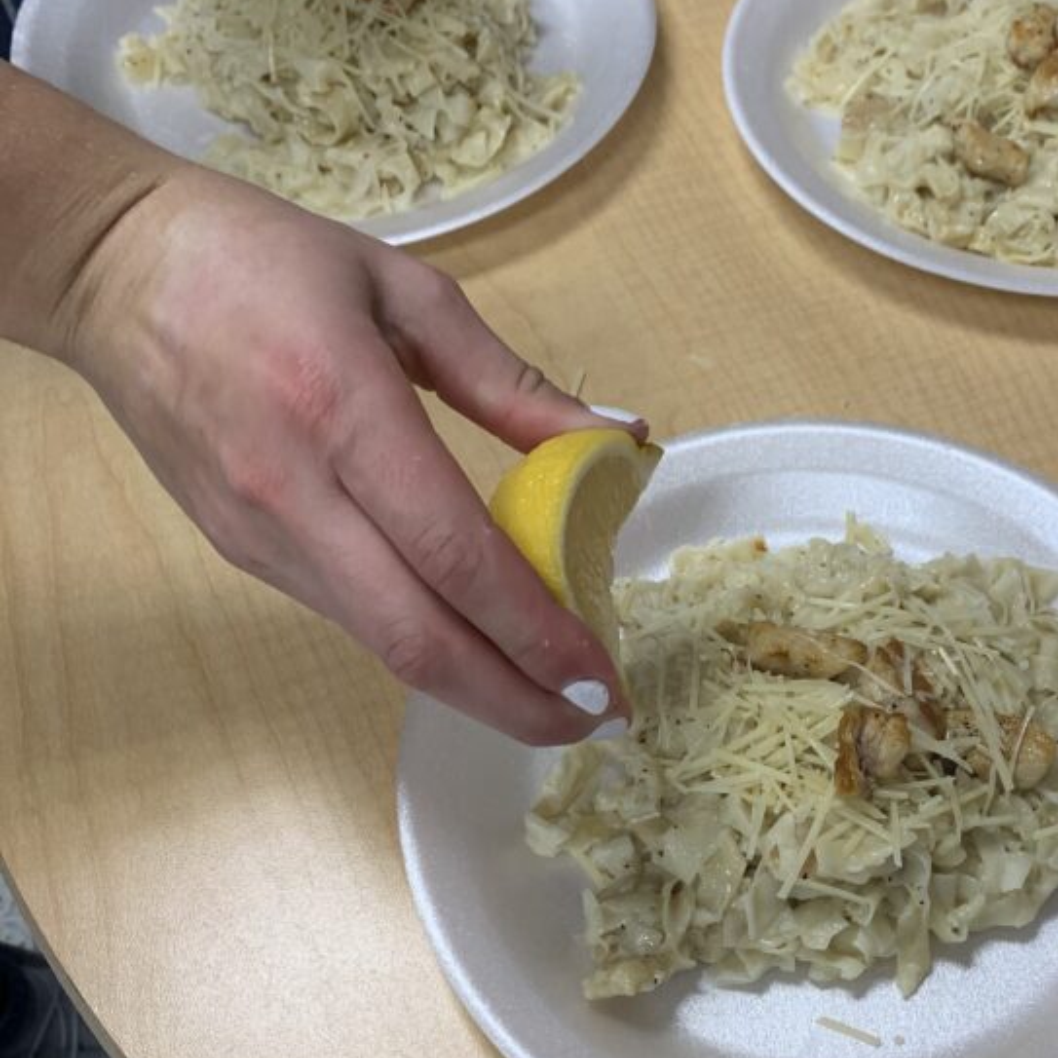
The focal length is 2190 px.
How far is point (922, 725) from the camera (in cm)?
57.5
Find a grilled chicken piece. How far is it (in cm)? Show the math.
Pixel: (803, 651)
Endpoints: (747, 643), (864, 659)
Apparent size = √((864 - 747)² + (659 - 643)²) = 118 px
Actual size ≈ 3.2 cm
Depth = focal length × actual size / apparent size = 2190 × 3.2 / 118 = 59.4 cm
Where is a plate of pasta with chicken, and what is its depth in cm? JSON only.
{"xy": [852, 829], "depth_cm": 56.3}
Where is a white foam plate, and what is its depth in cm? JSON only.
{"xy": [981, 1004], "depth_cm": 56.7}
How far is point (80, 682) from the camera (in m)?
0.610
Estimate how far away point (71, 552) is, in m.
0.638
